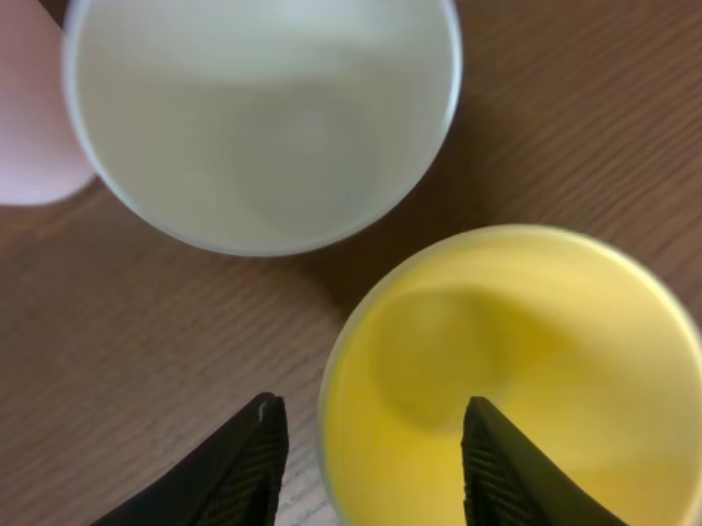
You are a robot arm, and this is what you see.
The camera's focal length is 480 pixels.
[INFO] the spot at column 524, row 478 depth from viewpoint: 6.6 centimeters
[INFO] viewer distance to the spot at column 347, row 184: 17.7 centimeters
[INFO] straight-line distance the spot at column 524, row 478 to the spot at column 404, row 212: 12.1 centimeters
